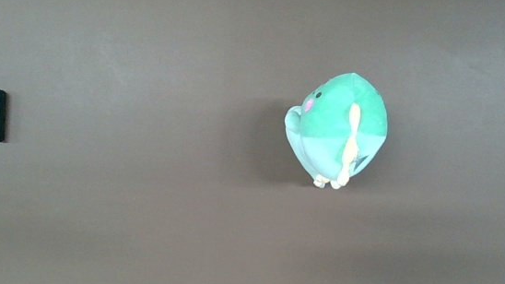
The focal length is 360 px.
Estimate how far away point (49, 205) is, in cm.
61.1
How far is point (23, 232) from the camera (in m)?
0.621
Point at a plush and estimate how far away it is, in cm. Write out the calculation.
Position in the image: (336, 132)
Endpoints: (315, 91), (365, 167)
Apparent size = √((365 − 315)² + (167 − 91)²) = 91 px
True size ≈ 10.8 cm
Depth = focal length × true size ÷ apparent size = 360 × 10.8 ÷ 91 = 42.7 cm
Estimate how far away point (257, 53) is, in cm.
55.9
